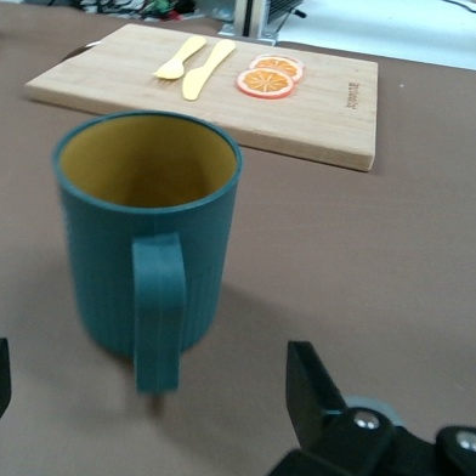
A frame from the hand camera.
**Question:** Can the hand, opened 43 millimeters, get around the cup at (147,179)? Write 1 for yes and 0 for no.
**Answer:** 0

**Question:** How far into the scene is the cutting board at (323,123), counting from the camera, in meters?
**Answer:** 0.421 meters

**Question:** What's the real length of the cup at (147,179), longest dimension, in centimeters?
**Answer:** 12.1 centimeters

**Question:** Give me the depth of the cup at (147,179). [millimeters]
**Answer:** 259 millimeters

